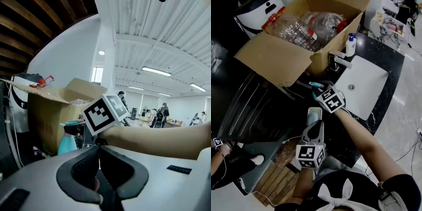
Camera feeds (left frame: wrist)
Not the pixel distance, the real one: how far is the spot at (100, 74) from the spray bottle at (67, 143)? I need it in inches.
The estimated distance from the spray bottle at (67, 143) to the spot at (100, 74) is 146.1 in.
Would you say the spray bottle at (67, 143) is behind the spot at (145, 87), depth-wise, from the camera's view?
No
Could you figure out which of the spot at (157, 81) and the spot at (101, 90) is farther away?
Ranking the spot at (157, 81) and the spot at (101, 90) by depth, the farther comes out as the spot at (157, 81).
